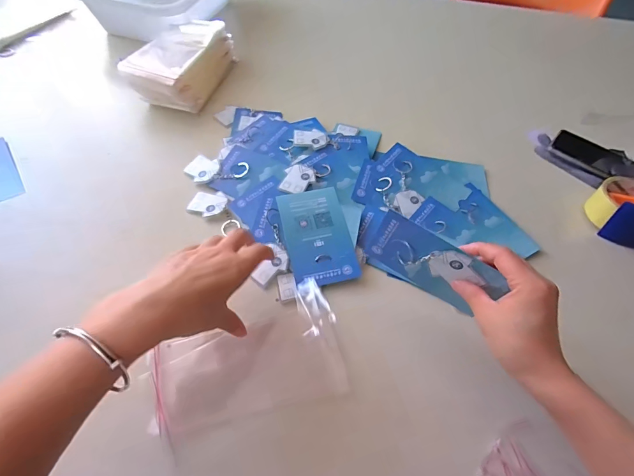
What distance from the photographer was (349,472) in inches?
14.17

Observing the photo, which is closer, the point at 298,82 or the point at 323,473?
the point at 323,473

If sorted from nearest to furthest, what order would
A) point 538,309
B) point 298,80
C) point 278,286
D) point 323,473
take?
point 538,309 < point 323,473 < point 278,286 < point 298,80

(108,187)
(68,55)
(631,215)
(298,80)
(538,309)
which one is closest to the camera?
(538,309)

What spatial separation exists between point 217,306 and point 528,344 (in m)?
0.259

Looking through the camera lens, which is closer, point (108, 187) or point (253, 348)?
point (253, 348)

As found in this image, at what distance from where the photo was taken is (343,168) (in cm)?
53.3

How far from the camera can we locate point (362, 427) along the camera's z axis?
378mm

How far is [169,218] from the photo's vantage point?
0.556 metres

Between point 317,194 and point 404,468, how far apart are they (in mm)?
325

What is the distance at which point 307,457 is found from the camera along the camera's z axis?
364 mm

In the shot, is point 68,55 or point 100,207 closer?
point 100,207

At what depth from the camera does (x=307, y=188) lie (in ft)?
1.663

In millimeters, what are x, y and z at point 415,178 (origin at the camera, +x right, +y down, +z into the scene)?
(144, -86, 532)

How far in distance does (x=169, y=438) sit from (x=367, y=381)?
0.200 metres

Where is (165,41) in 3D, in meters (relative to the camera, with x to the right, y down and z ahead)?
(-0.270, -0.349, 0.647)

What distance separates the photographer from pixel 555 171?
594 millimetres

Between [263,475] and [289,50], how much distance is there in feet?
3.141

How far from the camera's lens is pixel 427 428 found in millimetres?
363

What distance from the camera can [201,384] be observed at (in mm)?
361

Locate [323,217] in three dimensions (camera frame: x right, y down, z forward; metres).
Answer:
(0.009, -0.027, 0.474)

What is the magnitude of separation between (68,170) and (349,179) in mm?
423

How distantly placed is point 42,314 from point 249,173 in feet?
1.006
